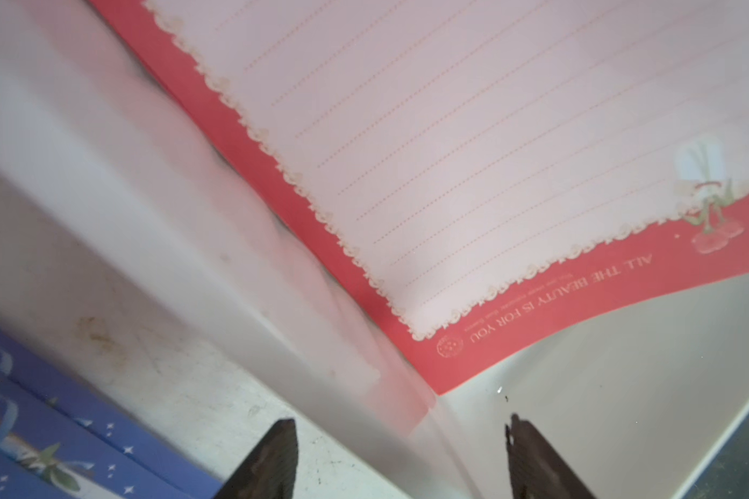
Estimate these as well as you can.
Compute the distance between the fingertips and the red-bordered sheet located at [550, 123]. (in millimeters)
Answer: 99 mm
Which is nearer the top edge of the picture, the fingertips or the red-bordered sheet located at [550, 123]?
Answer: the red-bordered sheet located at [550, 123]
